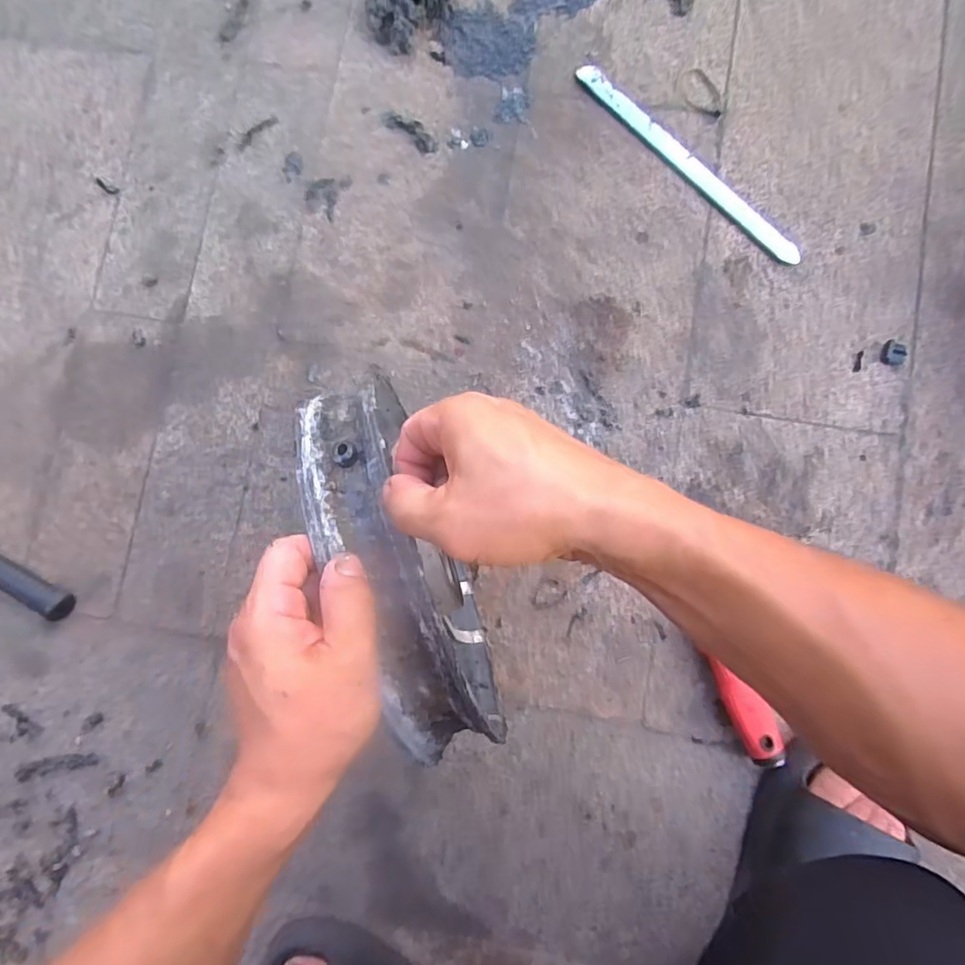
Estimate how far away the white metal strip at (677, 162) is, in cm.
57.0
